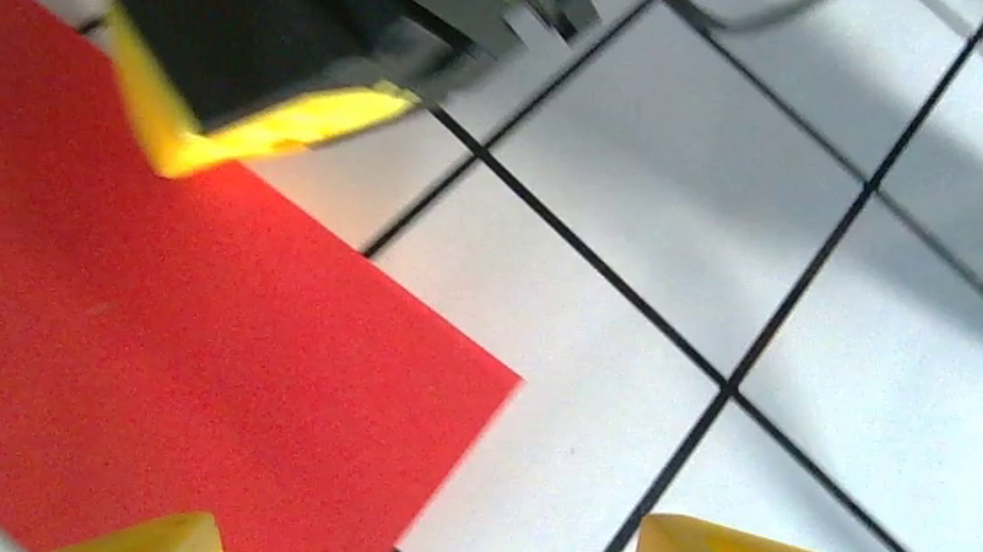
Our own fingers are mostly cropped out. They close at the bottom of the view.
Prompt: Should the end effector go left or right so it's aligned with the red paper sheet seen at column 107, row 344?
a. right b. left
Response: b

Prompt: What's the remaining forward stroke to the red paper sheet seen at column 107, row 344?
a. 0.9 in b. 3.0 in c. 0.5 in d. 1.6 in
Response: b

